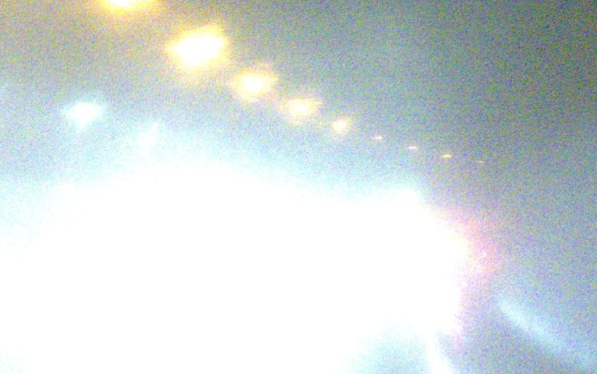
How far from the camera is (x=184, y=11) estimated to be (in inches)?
1593

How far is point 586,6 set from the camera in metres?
26.0

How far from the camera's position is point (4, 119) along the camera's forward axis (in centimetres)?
4981

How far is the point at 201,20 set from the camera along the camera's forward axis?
133ft

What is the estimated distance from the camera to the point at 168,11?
40.5 meters
